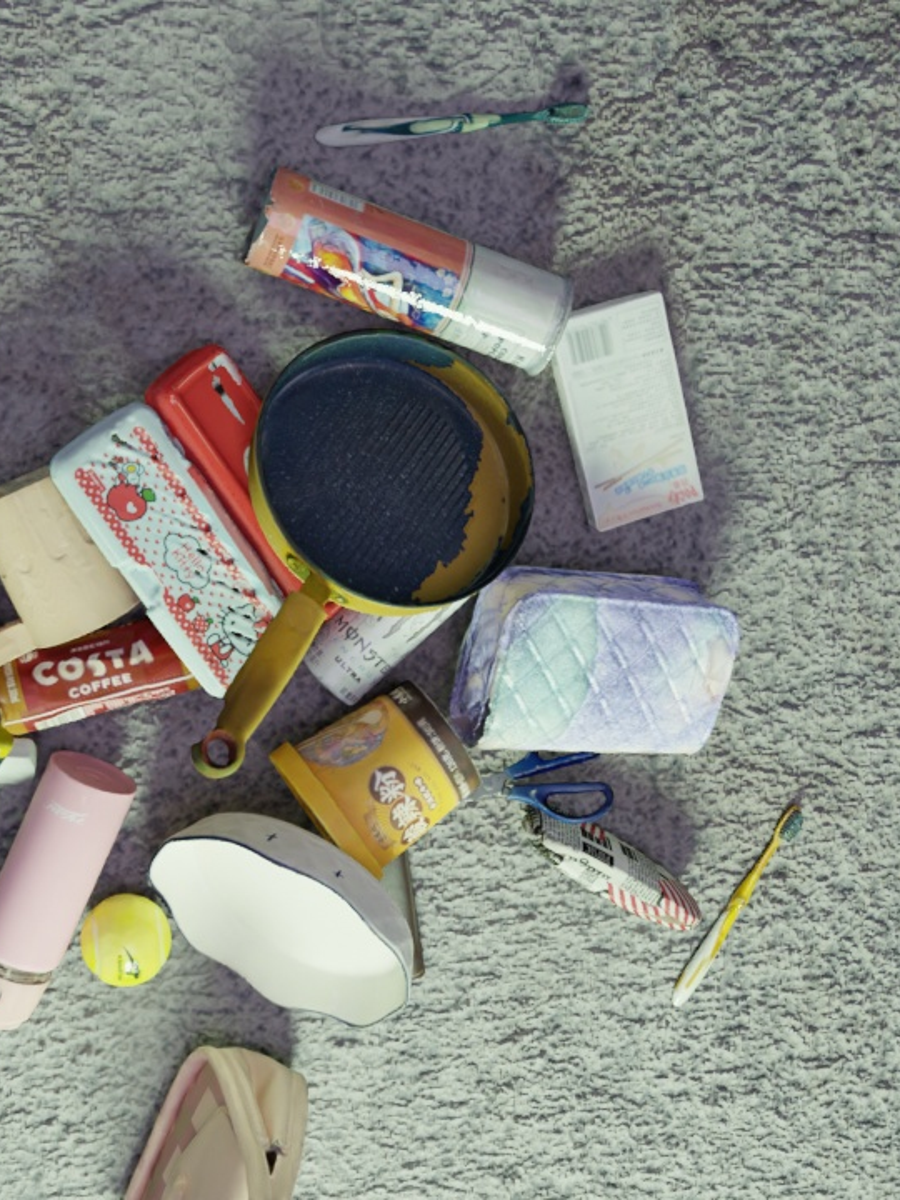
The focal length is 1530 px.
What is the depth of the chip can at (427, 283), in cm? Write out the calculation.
Opposite edges: (263, 216), (562, 331)
True span parallel to the image plane ≈ 21.5 cm
Span in pixels = √((562 − 263)² + (331 − 216)²) = 320 px
Depth = focal length × true span ÷ span in pixels = 1530 × 21.5 ÷ 320 = 102.8 cm
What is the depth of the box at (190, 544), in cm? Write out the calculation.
Opposite edges: (81, 433), (246, 660)
True span parallel to the image plane ≈ 18.7 cm
Span in pixels = √((246 − 81)² + (660 − 433)²) = 281 px
Depth = focal length × true span ÷ span in pixels = 1530 × 18.7 ÷ 281 = 101.8 cm
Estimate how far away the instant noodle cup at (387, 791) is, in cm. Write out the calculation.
Opposite edges: (310, 819), (445, 719)
True span parallel to the image plane ≈ 12.0 cm
Span in pixels = √((445 − 310)² + (819 − 719)²) = 168 px
Depth = focal length × true span ÷ span in pixels = 1530 × 12.0 ÷ 168 = 109.3 cm
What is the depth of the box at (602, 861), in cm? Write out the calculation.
Opposite edges: (524, 814), (699, 921)
True span parallel to the image plane ≈ 15.7 cm
Span in pixels = √((699 − 524)² + (921 − 814)²) = 205 px
Depth = focal length × true span ÷ span in pixels = 1530 × 15.7 ÷ 205 = 117.2 cm
